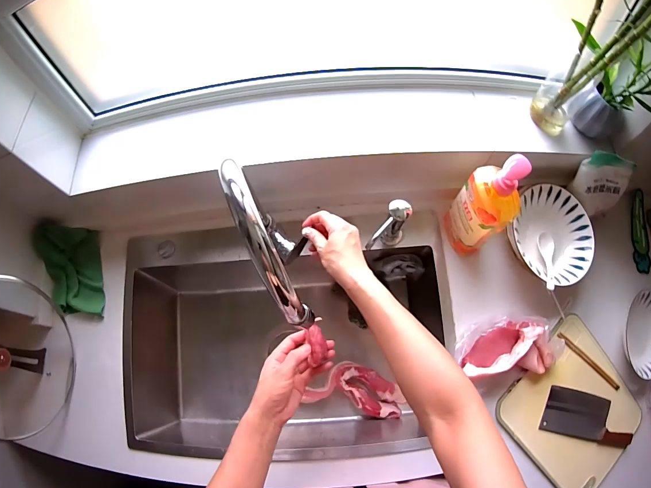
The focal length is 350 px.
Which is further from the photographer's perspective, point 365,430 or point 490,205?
point 365,430

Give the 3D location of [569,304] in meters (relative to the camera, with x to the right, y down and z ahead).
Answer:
(0.517, 0.123, 0.605)

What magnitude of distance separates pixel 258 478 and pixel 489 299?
488 mm

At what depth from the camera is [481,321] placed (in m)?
0.588

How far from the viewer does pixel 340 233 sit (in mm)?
498

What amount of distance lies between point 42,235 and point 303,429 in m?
0.749

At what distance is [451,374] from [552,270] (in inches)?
15.00

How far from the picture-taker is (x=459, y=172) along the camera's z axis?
0.622 metres

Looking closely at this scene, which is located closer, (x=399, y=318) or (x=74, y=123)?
(x=399, y=318)

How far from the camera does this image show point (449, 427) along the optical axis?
310 millimetres

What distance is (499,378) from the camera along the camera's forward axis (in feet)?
1.821

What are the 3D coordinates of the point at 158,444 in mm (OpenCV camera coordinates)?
(-321, 394, 553)

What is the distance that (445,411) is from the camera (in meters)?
0.325

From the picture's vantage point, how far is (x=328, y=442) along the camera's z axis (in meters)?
0.676

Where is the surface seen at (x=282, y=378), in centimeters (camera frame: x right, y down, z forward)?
(-5.5, 17.5, 43.2)

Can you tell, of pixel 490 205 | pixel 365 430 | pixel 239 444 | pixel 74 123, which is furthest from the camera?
pixel 365 430

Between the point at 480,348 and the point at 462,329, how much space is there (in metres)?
0.051

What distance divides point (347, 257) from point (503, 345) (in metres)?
0.348

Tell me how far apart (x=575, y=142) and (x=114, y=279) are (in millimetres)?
1004

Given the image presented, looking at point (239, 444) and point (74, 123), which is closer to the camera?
point (239, 444)

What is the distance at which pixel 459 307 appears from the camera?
2.008ft

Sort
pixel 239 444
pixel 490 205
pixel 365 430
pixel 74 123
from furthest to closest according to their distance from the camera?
pixel 365 430, pixel 74 123, pixel 490 205, pixel 239 444

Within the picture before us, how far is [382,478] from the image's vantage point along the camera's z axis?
1.725 ft
